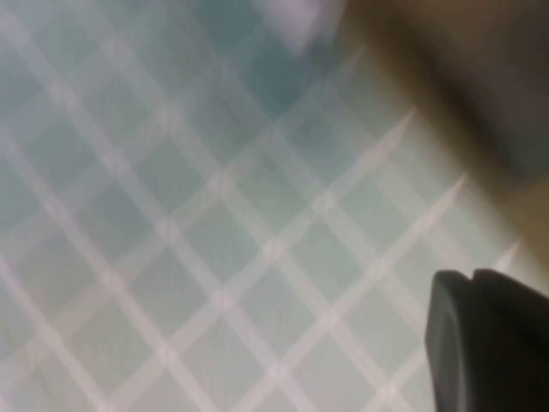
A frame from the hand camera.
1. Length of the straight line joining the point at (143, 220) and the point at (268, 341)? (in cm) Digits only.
10
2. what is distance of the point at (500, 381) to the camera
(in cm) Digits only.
6
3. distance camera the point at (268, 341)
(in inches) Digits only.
12
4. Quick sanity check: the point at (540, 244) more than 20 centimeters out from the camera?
Yes
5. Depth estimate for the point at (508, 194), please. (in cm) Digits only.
33
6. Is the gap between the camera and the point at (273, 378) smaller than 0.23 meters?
No
